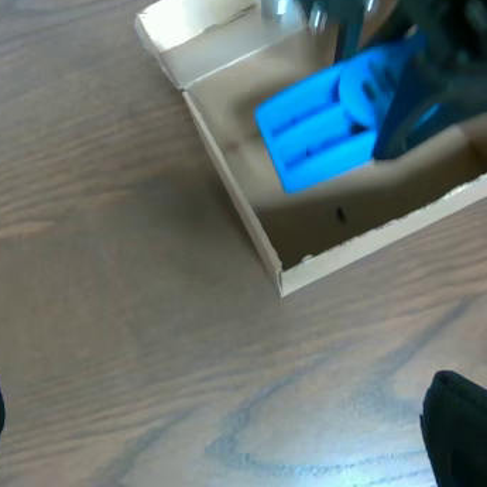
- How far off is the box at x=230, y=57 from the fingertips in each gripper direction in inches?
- Right: 0.8 inches, up: 1.3 inches and forward: 14.7 inches
